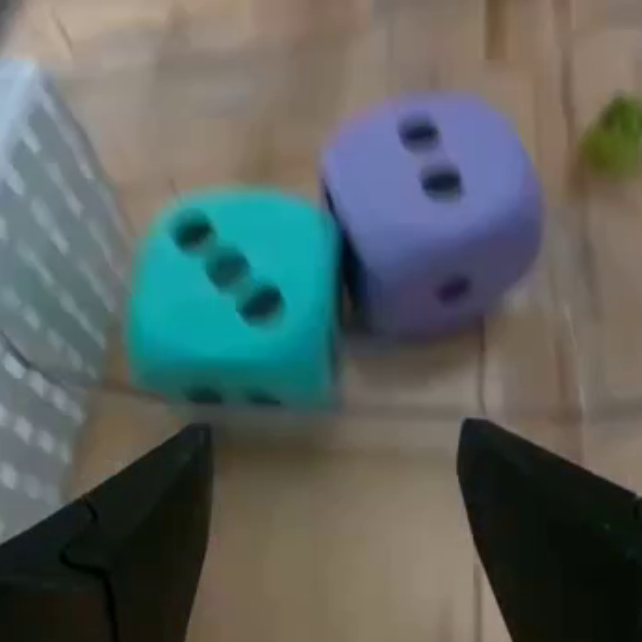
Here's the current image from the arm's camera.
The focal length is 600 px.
Operator: From the camera's view, a person staring at the teal die at pixel x=232, y=308 hears 'look at the purple die at pixel x=431, y=179'. Which way do they turn, left or right?
Robot: right
Operator: For the quickest grab of the purple die at pixel x=431, y=179, should the gripper parked at the right or left edge of the picture be used?
Robot: right
